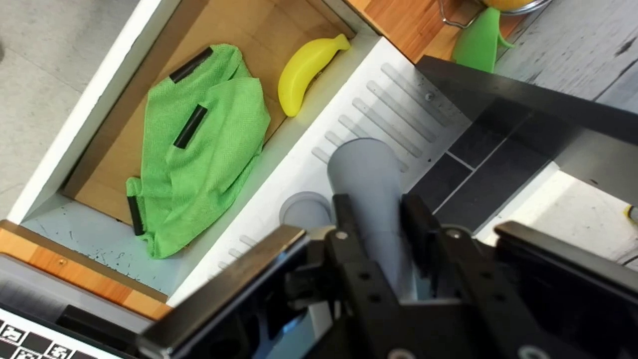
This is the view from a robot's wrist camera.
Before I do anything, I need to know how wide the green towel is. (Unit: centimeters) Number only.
11.4
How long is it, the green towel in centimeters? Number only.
22.5
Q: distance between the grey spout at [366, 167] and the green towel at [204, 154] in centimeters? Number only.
24.3
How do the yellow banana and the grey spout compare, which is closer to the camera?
grey spout
